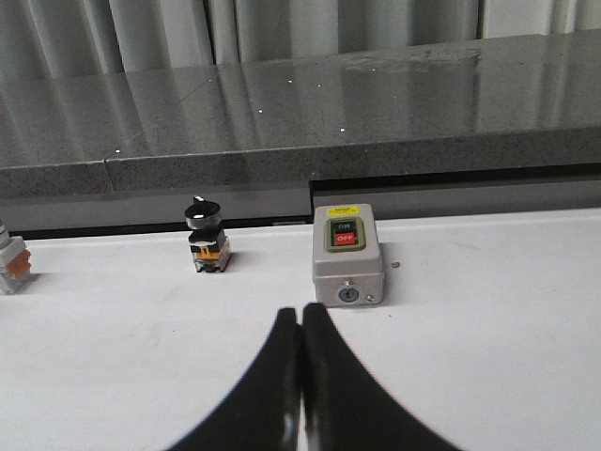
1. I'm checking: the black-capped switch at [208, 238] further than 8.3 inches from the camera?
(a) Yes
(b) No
a
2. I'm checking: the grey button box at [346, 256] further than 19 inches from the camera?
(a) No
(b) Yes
a
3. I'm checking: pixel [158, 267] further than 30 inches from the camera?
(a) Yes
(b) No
b
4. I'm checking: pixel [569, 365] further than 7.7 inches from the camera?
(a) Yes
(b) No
a
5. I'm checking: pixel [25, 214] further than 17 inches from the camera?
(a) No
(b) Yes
b
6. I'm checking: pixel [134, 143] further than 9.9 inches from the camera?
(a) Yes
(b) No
a
